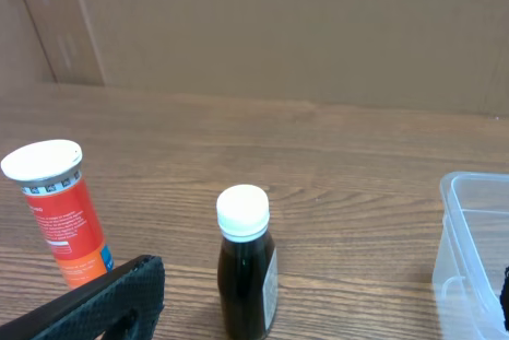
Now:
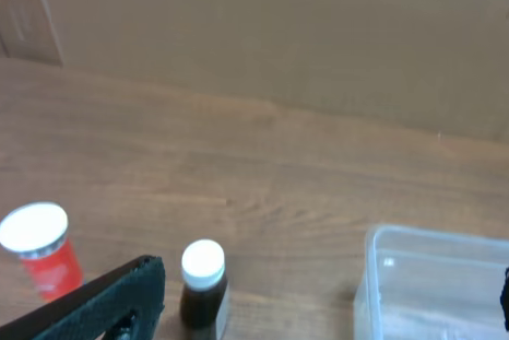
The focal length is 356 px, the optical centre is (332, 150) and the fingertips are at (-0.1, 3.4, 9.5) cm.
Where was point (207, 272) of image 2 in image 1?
[248, 220]
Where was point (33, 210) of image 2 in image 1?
[45, 144]
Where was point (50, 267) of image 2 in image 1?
[62, 212]
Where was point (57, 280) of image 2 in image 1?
[71, 234]
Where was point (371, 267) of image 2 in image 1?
[456, 212]
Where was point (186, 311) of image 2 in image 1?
[224, 276]
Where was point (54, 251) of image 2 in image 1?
[65, 189]
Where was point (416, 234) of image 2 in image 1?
[500, 180]
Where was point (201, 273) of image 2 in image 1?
[241, 221]
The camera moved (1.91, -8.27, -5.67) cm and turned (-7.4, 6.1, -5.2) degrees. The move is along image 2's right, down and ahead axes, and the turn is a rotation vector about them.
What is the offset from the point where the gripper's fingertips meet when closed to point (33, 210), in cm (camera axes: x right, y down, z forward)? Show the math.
Match in image 1: (45, 144)
Lens distortion: small
Without the rotation = (45, 144) rotated by (7.4, -6.1, 5.2) degrees = (-25, 64)
Disparity in y = 64 - 210 = -146 px
Pixels from centre = 64 - 150 = -86 px
Depth = (focal length * move down - pixels from centre * move ahead) / disparity = (356 * (-8.27) - (-86) * (-5.67)) / (-146) = (-2944.12 - 487.62) / (-146) = -3431.74 / (-146) = 23.5 cm
Right of the camera ~ -20.0 cm
Down from the camera ~ 4.0 cm
Offset = (right, down, depth) - fingertips = (-20.0, 4.0, 23.5) - (-0.1, 3.4, 9.5) = (-19.9, 0.6, 14.0) cm
Would the fingertips close on that exact spot? no
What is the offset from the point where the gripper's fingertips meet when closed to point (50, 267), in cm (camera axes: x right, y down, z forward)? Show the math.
Match in image 1: (62, 212)
Lens distortion: small
Without the rotation = (62, 212) rotated by (7.4, -6.1, 5.2) degrees = (-3, 141)
Disparity in y = 141 - 267 = -126 px
Pixels from centre = 141 - 150 = -9 px
Depth = (focal length * move down - pixels from centre * move ahead) / disparity = (356 * (-8.27) - (-9) * (-5.67)) / (-126) = (-2944.12 - 51.03) / (-126) = -2995.15 / (-126) = 23.8 cm
Right of the camera ~ -19.1 cm
Down from the camera ~ 7.9 cm
Offset = (right, down, depth) - fingertips = (-19.1, 7.9, 23.8) - (-0.1, 3.4, 9.5) = (-19.0, 4.5, 14.3) cm
Would the fingertips close on that exact spot? no
